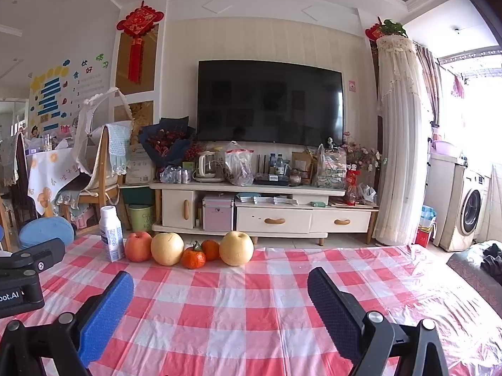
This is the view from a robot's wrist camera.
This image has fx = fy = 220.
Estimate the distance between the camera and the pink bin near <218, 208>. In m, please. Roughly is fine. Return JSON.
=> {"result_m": 1.5}
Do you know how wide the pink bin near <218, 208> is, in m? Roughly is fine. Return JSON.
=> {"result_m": 0.2}
